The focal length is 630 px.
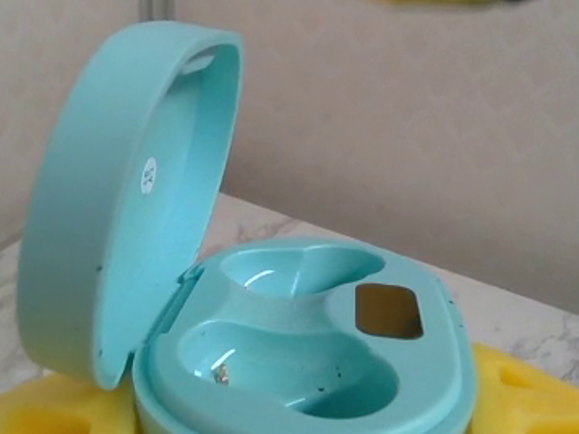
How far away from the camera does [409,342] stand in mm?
75

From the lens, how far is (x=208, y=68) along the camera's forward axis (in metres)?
0.089

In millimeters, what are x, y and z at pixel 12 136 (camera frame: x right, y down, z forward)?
(-301, -88, 687)

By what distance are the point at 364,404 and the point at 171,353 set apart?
2.2cm

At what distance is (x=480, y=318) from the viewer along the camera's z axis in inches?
25.75

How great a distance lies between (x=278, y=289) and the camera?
0.330 feet

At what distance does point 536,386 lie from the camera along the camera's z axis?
0.242 ft

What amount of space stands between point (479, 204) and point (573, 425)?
708 mm

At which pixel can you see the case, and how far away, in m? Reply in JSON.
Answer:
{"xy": [304, 386], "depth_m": 0.074}

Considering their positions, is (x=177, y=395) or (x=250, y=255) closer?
(x=177, y=395)

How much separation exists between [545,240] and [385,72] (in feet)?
0.884

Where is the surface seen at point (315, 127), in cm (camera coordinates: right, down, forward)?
(3.4, -11.5, 80.3)

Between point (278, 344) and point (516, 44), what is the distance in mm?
649

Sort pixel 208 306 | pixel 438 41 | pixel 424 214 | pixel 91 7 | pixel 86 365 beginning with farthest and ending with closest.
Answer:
pixel 424 214
pixel 91 7
pixel 438 41
pixel 208 306
pixel 86 365

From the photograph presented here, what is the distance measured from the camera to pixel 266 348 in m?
0.078

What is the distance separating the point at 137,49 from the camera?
0.060 meters

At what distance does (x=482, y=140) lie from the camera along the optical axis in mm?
710

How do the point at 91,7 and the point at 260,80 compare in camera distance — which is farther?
the point at 260,80
